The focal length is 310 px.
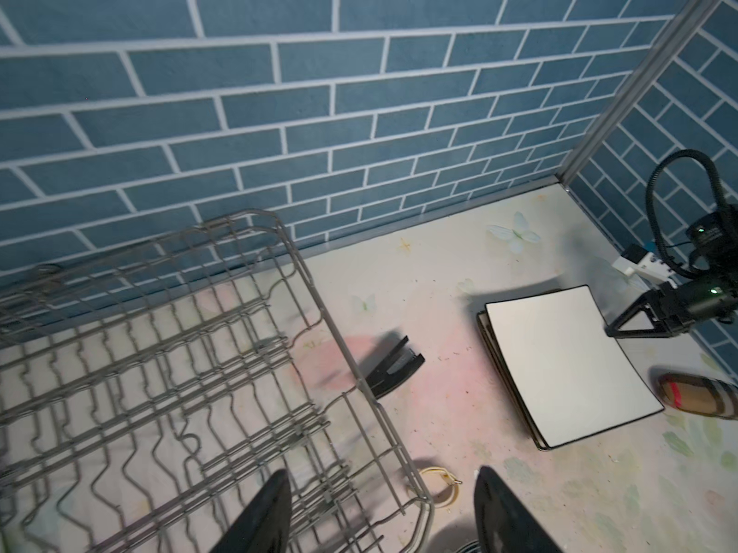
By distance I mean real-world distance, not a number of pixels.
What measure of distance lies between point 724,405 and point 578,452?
0.935 feet

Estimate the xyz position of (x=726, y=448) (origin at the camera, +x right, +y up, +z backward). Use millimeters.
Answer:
(602, -269, -475)

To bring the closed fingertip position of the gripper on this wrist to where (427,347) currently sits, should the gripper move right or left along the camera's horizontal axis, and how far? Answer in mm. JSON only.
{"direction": "right", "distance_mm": 90}

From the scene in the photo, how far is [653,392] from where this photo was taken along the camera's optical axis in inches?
19.85

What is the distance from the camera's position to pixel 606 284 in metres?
0.609

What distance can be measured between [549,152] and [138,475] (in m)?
0.912

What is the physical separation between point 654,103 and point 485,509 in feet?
2.762

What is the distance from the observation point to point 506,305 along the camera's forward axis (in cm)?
50.3

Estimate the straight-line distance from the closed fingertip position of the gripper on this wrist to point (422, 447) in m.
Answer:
0.369

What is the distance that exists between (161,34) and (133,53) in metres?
0.028

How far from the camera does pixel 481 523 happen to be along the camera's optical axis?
8.4 centimetres

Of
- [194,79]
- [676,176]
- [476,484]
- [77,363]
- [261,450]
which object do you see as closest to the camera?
[476,484]

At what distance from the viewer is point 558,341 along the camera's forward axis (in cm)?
48.4

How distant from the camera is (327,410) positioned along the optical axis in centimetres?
42.1

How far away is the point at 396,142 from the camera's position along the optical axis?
1.602ft

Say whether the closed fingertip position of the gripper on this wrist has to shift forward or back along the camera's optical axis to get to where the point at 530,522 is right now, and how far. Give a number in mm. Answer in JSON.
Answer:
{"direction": "back", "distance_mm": 26}

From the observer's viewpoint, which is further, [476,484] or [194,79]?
[194,79]

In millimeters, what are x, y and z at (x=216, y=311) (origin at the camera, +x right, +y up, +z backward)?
(-223, -50, -466)

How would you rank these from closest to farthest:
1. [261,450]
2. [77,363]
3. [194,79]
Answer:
[194,79] < [261,450] < [77,363]

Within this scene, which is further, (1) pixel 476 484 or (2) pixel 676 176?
(2) pixel 676 176

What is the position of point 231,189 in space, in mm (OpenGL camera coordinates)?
(-179, 105, -425)

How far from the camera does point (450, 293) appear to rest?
542 mm

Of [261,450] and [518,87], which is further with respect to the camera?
[518,87]

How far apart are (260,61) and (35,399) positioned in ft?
1.468

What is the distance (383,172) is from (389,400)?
34.0 cm

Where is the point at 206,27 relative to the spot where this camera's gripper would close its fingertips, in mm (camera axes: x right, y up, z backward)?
(-141, 252, -190)

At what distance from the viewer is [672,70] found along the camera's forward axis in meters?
0.575
